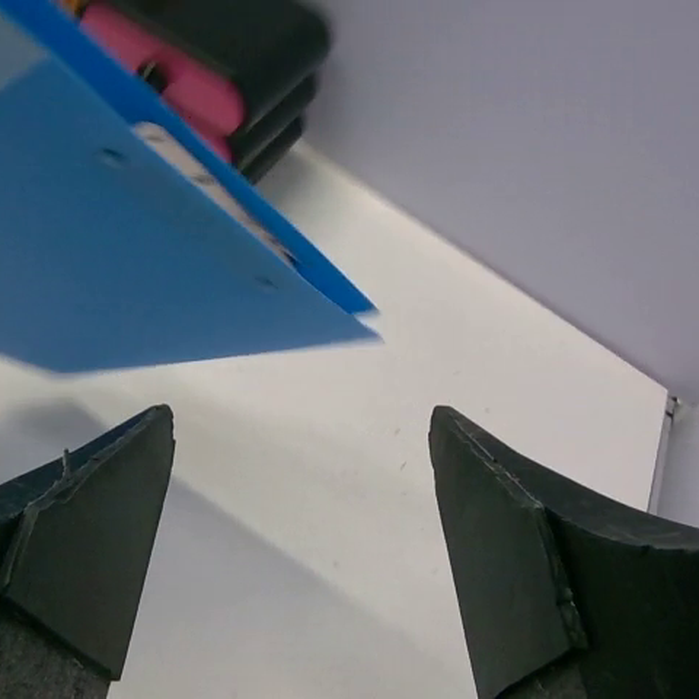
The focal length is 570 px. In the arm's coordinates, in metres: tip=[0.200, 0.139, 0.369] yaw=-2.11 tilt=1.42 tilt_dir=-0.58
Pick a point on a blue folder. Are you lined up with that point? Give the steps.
Blue folder: at (56, 248)
Spot straight below the gripper: (179, 598)
Gap right in the image ≈ -0.093 m
Gap up in the image ≈ 0.112 m
Image right, in the arm's axes = (cos(yaw), sin(yaw)) = (cos(-2.11), sin(-2.11)) = (-0.513, -0.858)
Image up, in the arm's axes = (-sin(yaw), cos(yaw)) = (0.858, -0.513)
Move = gap right · image right + gap up · image up = -0.093 · (-0.513, -0.858) + 0.112 · (0.858, -0.513) = (0.144, 0.022) m
Goal = tip + move = (0.200, 0.139) + (0.144, 0.022) = (0.344, 0.161) m
Length of the move = √(0.144² + 0.022²) = 0.146 m
Lined up (within 0.02 m)? 0.146 ≥ 0.02, so no
